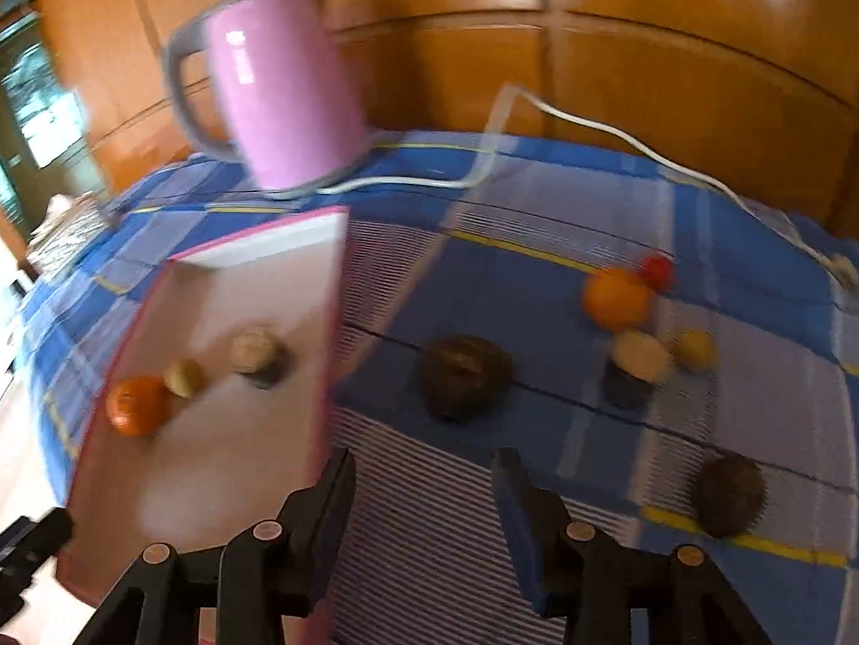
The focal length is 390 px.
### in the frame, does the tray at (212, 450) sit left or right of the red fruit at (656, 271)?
left

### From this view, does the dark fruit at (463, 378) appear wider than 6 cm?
no

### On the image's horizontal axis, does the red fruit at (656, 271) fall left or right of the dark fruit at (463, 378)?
right

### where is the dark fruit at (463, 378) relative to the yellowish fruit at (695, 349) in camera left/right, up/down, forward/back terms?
13.2 cm left, 1.4 cm down, 0.3 cm forward

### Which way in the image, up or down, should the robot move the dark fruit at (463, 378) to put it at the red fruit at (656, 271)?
up

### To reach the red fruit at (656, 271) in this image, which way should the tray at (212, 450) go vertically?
up

